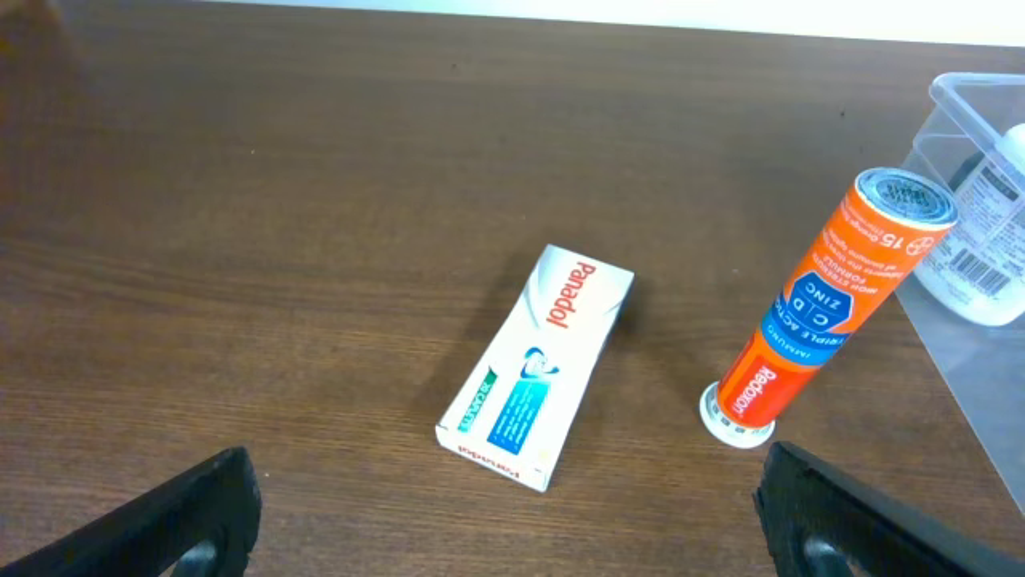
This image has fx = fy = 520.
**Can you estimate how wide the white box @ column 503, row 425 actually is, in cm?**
4.6cm

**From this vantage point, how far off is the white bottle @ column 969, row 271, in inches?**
10.1in

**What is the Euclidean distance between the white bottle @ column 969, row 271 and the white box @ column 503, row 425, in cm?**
24.5cm

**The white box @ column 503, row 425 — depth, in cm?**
21.4cm

